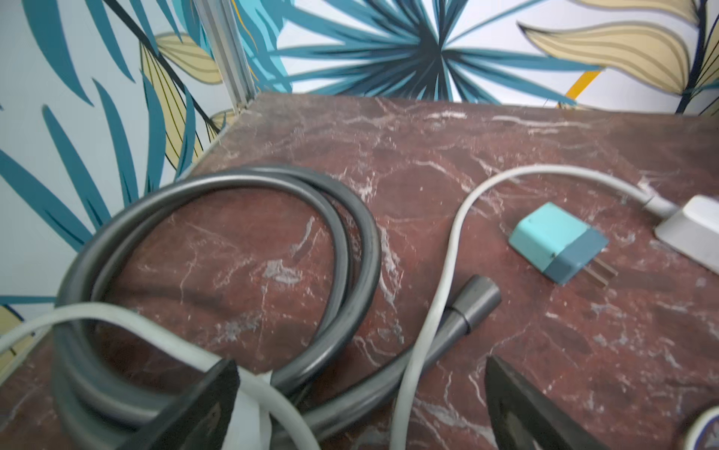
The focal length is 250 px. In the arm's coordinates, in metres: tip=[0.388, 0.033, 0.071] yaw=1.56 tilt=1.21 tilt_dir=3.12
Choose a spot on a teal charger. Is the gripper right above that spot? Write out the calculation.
Teal charger: at (558, 242)
Where the gripper would land: (357, 389)
Gap right in the image ≈ 0.138 m
Gap up in the image ≈ 0.081 m
Image right, in the arm's axes = (cos(yaw), sin(yaw)) = (cos(1.56), sin(1.56)) = (0.011, 1.000)
Image up, in the arm's axes = (-sin(yaw), cos(yaw)) = (-1.000, 0.011)
Move = gap right × image right + gap up × image up = 0.138 × (0.011, 1.000) + 0.081 × (-1.000, 0.011) = (-0.079, 0.139) m
New position = tip + move = (0.388, 0.033) + (-0.079, 0.139) = (0.309, 0.172) m
Length of the move = √((-0.079)² + 0.139²) = 0.160 m
Lined up (within 0.02 m)? 0.160 ≥ 0.02, so no
